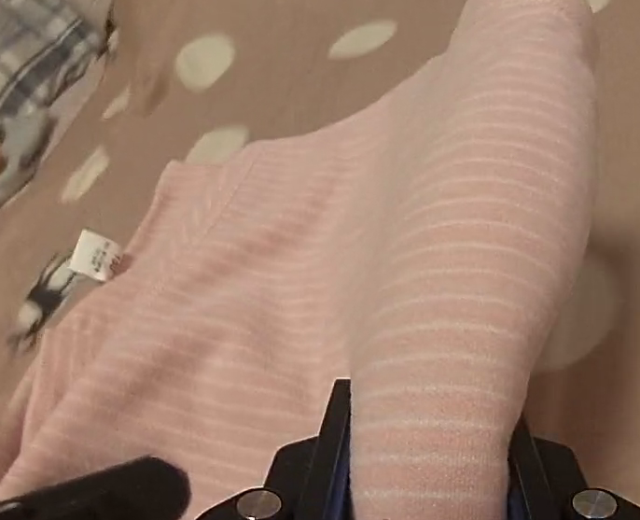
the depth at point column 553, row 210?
approximately 104 mm
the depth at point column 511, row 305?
approximately 95 mm
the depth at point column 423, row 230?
approximately 111 mm
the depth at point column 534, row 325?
approximately 96 mm
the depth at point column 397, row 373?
approximately 99 mm
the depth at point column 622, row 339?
approximately 212 mm
